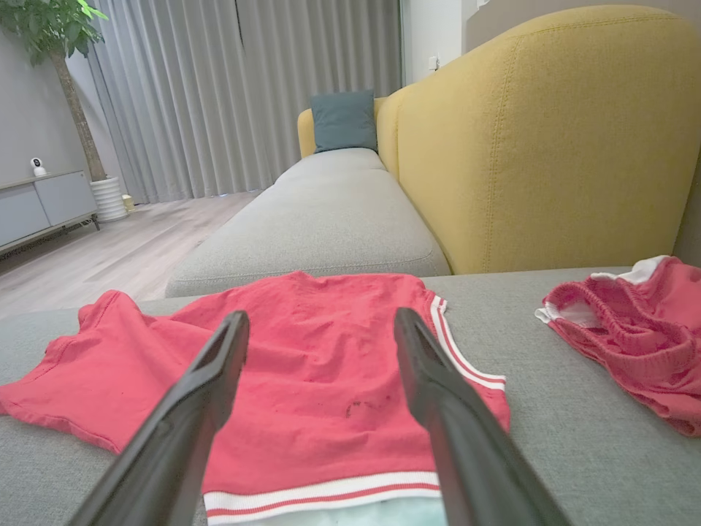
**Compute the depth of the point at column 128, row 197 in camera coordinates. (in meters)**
3.483 m.

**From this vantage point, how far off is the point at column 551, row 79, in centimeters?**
49.7 cm, roughly.

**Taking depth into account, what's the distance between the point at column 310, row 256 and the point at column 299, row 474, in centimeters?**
They're about 49.5 cm apart.

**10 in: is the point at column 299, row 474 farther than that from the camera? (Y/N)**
N

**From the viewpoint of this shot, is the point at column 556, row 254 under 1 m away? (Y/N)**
Y

